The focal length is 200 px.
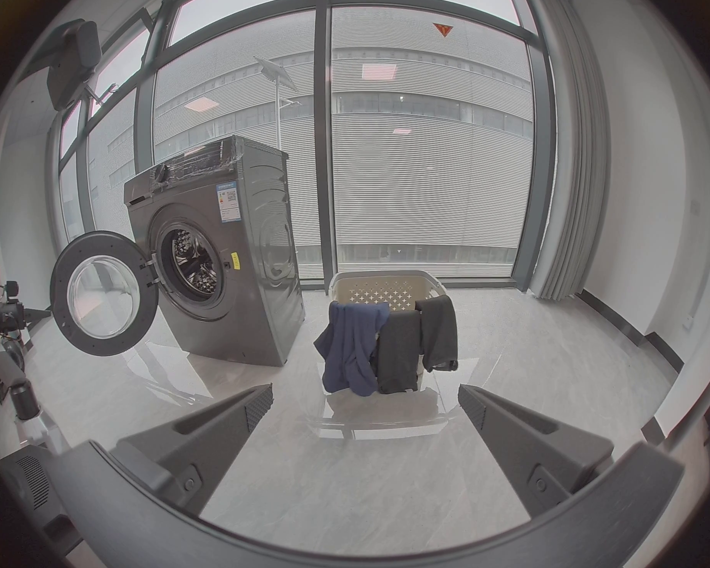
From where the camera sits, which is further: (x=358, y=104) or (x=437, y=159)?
(x=437, y=159)

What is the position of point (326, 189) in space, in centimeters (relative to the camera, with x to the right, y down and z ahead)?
(-16.0, -51.6, 103.6)

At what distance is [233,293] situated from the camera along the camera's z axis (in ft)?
2.015

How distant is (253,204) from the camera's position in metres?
0.543

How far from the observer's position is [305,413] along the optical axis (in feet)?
1.953

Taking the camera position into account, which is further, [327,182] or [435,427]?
[327,182]

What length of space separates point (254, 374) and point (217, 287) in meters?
0.388

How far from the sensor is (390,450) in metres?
0.475

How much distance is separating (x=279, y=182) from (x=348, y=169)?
1.854 feet

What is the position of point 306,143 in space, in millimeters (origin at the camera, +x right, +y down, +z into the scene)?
(-287, -831, 1024)

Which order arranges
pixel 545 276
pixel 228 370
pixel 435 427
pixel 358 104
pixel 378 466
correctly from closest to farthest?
1. pixel 378 466
2. pixel 435 427
3. pixel 228 370
4. pixel 358 104
5. pixel 545 276

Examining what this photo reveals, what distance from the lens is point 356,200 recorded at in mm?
1208

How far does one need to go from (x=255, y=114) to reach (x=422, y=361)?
159.4 cm

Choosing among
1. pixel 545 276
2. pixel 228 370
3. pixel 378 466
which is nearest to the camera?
pixel 378 466

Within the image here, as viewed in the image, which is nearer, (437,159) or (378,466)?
(378,466)

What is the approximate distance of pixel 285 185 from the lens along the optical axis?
767mm

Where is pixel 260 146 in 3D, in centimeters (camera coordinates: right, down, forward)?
(-30.6, -44.4, 53.7)

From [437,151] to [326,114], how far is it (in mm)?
687

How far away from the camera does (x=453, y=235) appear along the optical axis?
1282mm

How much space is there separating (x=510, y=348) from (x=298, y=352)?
1.005m

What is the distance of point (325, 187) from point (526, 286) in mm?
1585

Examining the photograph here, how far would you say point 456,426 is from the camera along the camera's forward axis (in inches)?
20.29

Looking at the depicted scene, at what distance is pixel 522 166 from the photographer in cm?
102.0
